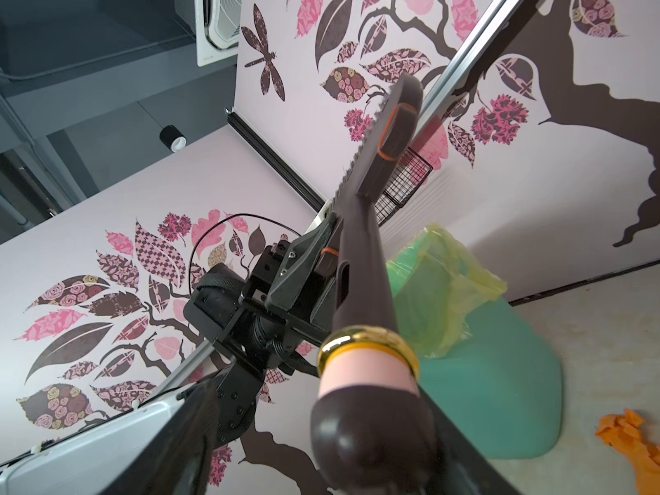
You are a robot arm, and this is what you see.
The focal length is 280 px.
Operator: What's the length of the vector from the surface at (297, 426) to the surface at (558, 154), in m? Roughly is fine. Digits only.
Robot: 0.74
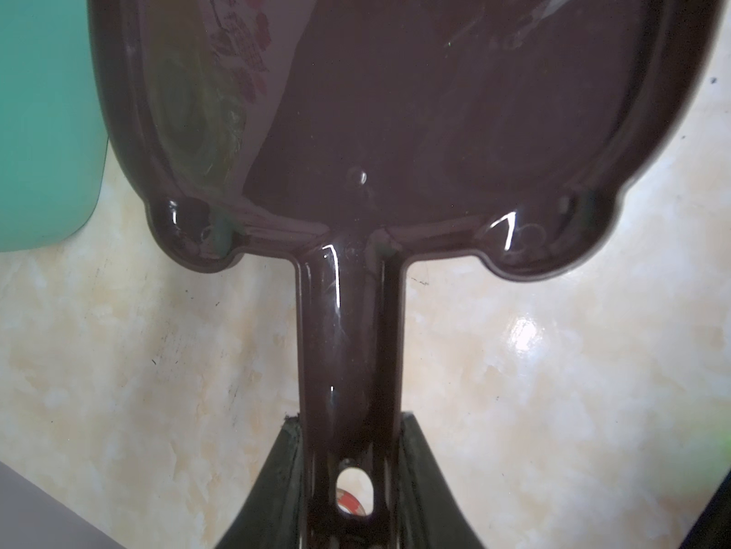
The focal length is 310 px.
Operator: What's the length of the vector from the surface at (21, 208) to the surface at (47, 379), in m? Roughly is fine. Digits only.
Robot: 0.14
